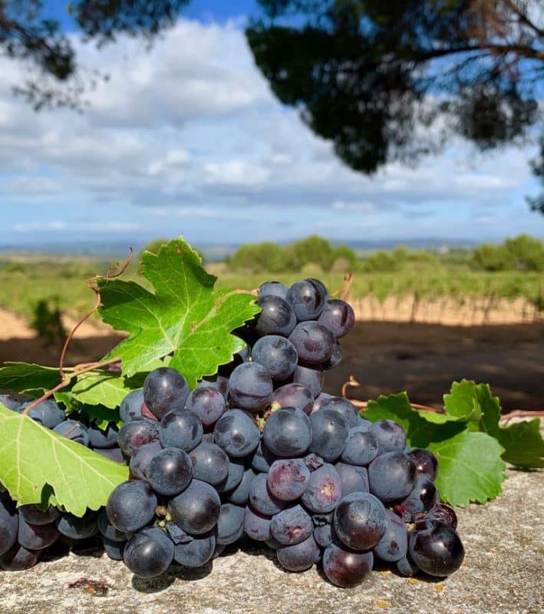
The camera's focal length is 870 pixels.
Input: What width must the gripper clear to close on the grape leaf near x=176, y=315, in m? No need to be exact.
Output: 0.05 m
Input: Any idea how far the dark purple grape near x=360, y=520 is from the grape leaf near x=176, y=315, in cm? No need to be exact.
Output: 10 cm
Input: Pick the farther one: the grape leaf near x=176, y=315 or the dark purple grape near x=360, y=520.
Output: The grape leaf
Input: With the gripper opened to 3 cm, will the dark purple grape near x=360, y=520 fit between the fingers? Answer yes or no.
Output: Yes
